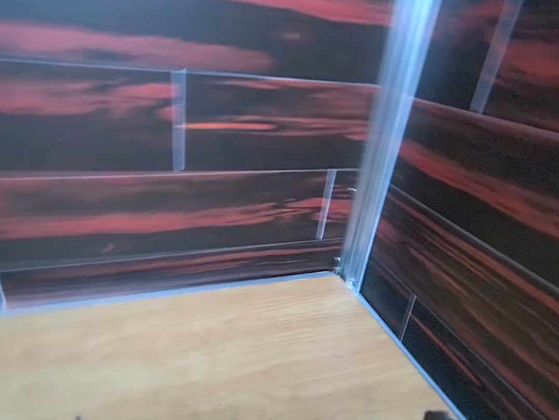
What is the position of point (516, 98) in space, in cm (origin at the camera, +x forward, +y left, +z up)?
(37.9, -23.5, 10.2)

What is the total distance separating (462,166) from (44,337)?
1.701 feet

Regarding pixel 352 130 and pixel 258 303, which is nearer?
pixel 258 303

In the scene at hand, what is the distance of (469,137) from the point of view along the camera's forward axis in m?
0.43

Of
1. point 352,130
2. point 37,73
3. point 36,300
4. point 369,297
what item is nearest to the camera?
point 37,73

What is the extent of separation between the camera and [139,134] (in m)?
0.42

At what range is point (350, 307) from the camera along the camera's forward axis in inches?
19.70

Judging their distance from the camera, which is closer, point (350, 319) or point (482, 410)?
point (482, 410)

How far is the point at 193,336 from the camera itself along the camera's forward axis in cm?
40.3

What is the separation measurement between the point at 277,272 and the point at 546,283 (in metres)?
0.33

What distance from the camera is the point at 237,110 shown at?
0.45m

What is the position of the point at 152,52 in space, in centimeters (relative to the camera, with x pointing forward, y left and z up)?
(38.6, 14.0, 15.9)

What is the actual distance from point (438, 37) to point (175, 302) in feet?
1.53

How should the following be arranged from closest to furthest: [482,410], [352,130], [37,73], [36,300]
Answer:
[37,73], [482,410], [36,300], [352,130]

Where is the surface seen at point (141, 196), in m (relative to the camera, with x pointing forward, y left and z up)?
(0.445, 0.180, 0.015)

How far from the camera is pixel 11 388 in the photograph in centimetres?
30.6

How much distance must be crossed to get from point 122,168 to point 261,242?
0.721 ft

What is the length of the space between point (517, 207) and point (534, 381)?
15.9 centimetres

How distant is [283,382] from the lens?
361mm

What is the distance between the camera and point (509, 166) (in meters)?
0.38

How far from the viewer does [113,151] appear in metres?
0.41

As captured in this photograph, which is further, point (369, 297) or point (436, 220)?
point (369, 297)

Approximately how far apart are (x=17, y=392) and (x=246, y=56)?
0.41 meters
